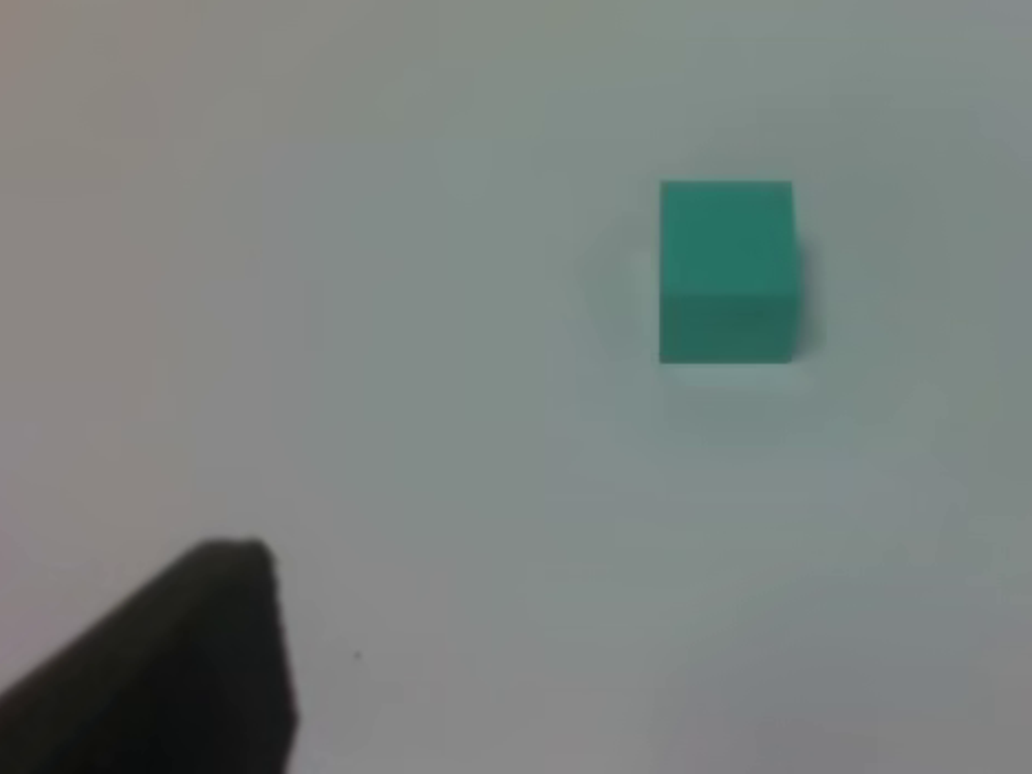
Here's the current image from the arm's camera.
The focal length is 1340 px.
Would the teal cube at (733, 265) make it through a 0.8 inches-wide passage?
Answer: No.
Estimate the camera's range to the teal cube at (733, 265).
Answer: About 38.6 centimeters.
